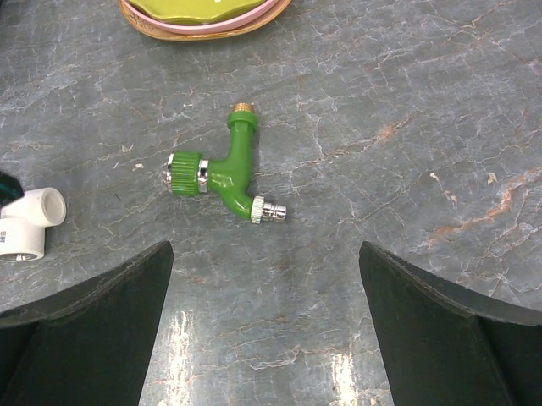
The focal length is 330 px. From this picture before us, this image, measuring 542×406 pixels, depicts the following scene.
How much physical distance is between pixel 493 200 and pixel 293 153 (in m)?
0.173

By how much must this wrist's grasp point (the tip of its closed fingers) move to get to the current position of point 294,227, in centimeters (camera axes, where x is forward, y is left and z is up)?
(13.3, -2.3, 0.0)

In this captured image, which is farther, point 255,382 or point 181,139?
point 181,139

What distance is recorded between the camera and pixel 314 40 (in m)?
0.338

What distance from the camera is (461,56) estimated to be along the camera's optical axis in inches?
12.54

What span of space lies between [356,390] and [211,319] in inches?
4.78

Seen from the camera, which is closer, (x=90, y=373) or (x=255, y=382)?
(x=90, y=373)

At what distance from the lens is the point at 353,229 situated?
0.909ft

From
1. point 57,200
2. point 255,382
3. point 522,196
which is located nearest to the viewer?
point 255,382

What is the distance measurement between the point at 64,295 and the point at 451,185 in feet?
0.946

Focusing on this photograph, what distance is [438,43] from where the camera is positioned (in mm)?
325

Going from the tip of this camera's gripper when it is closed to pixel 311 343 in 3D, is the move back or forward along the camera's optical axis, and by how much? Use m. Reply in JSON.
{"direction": "forward", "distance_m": 0.104}

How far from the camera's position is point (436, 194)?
280 mm

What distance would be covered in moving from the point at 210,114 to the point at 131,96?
0.088 meters

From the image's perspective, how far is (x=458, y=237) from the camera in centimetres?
26.8

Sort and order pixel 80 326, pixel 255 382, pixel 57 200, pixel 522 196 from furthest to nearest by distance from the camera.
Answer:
pixel 57 200, pixel 522 196, pixel 255 382, pixel 80 326

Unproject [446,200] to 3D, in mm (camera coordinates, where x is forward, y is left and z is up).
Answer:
(277, -149, 2)

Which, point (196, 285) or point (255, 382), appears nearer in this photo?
point (255, 382)

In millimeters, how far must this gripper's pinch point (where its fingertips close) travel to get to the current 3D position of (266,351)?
141

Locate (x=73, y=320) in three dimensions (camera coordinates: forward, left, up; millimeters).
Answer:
(75, 45, -27)

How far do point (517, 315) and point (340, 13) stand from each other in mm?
357

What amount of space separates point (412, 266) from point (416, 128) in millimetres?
226

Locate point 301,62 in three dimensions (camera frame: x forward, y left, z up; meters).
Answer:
(0.331, -0.032, 0.142)

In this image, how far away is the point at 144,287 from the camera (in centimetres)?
11.7

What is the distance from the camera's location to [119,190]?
0.306 metres

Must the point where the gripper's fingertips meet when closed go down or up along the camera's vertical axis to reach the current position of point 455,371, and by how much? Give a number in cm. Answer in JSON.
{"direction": "down", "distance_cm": 1.7}

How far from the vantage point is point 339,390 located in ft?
0.795
